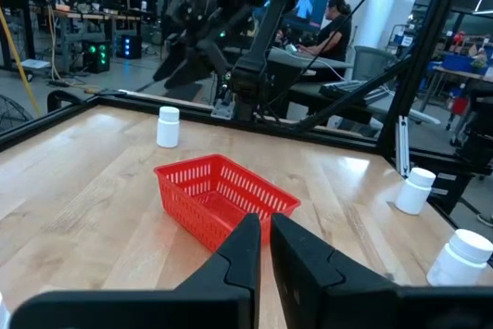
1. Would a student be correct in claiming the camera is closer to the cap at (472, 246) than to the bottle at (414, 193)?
yes
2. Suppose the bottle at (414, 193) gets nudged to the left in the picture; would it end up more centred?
yes
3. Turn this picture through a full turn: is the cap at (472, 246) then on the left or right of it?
right
